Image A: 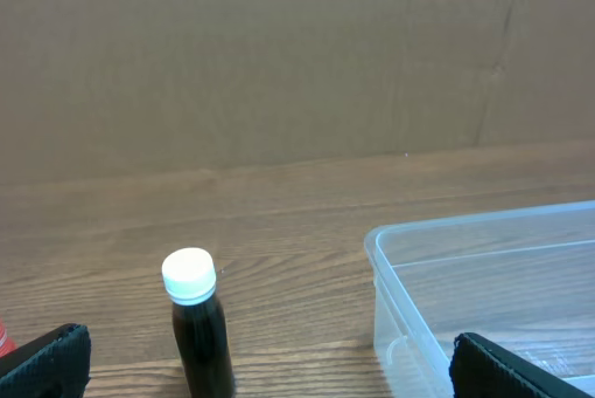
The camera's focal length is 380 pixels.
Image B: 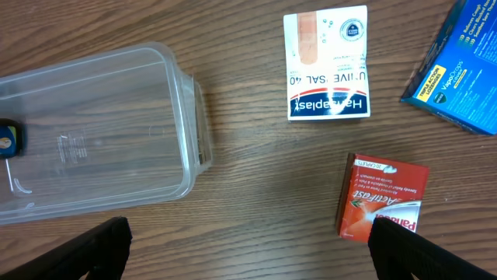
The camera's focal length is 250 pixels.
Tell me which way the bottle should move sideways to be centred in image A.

Right

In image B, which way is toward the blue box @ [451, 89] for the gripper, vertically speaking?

Up

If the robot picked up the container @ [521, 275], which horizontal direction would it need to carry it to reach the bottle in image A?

Left

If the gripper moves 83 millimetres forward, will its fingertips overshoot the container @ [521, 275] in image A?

No

